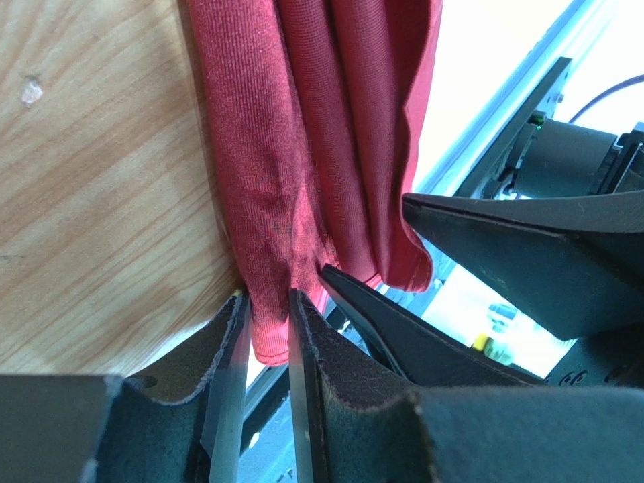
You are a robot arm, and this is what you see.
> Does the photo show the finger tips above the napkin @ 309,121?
no
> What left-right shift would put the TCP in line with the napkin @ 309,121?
right: 0.012 meters
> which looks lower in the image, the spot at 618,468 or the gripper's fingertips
the spot at 618,468
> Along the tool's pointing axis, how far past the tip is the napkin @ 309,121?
0.032 meters
